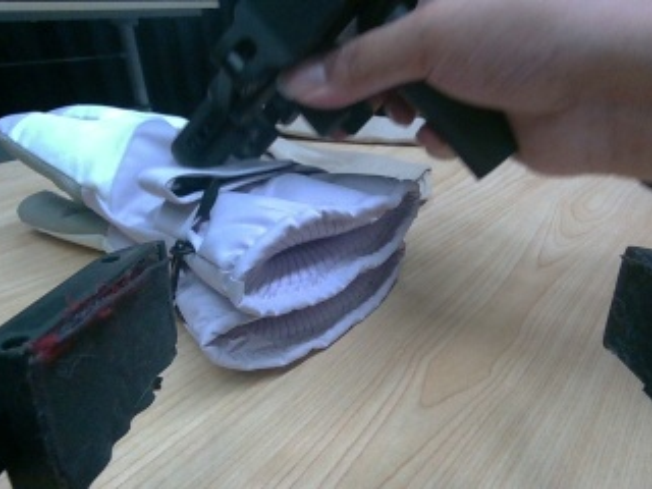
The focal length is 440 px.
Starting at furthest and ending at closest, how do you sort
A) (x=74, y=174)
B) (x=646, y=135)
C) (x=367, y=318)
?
(x=74, y=174)
(x=367, y=318)
(x=646, y=135)

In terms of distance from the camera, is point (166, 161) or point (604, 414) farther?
point (166, 161)

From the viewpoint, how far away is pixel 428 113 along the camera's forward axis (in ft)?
0.515

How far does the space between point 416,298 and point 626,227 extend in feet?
0.555

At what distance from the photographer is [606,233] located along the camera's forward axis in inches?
10.91

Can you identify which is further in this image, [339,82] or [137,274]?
[339,82]

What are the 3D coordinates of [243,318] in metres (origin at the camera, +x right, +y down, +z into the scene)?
(-0.031, 0.028, 0.168)

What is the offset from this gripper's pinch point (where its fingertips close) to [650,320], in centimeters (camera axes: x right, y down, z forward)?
(4.3, 0.6, -3.7)

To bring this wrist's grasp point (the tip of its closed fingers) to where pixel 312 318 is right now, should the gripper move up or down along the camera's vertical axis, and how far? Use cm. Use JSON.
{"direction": "down", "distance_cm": 2.4}

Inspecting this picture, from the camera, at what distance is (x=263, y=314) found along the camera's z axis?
164 mm

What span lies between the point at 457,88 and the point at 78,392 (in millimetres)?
131

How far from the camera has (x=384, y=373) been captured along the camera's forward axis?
0.592 ft

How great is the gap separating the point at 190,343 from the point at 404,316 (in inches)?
3.93

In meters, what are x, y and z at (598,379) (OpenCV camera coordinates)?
(0.110, 0.055, 0.172)

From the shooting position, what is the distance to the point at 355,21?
17.1cm

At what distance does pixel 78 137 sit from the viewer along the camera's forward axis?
24.2 centimetres

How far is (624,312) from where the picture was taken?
0.270ft

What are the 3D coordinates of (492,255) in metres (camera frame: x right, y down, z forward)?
(0.100, 0.007, 0.260)

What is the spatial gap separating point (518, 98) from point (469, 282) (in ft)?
0.406

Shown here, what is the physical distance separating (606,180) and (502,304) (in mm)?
221

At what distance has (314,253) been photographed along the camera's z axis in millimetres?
189

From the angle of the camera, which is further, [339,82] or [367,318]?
[367,318]

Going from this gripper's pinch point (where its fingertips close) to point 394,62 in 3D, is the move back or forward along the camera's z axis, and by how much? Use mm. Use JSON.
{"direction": "forward", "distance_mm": 32}

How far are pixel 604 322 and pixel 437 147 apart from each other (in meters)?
0.118

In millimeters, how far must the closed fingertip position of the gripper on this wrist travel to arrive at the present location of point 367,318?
104

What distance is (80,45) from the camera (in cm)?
99.1

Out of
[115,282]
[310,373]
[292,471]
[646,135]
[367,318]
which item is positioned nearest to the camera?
[115,282]
